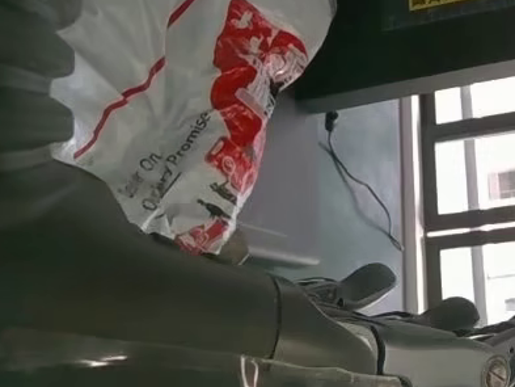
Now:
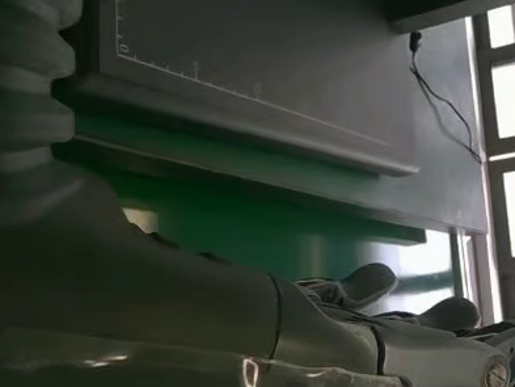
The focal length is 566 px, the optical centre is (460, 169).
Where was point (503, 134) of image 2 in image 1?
[443, 210]
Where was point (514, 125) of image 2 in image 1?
[455, 201]
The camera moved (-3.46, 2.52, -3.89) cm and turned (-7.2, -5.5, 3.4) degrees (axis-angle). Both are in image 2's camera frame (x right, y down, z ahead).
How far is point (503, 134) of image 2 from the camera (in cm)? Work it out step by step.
In image 1: (443, 210)
Lens distortion: small
With the camera's turn undone = (443, 210) rotated by (7.2, 5.5, -3.4) degrees = (498, 138)
Parallax in x = 498 − 503 = -5 px, too small to triangulate
Depth ≈ 341.9 cm
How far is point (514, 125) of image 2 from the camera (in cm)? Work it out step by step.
In image 1: (455, 201)
Lens distortion: small
With the camera's turn undone = (455, 201) rotated by (7.2, 5.5, -3.4) degrees = (509, 128)
Parallax in x = 509 − 514 = -5 px, too small to triangulate
Depth ≈ 339.9 cm
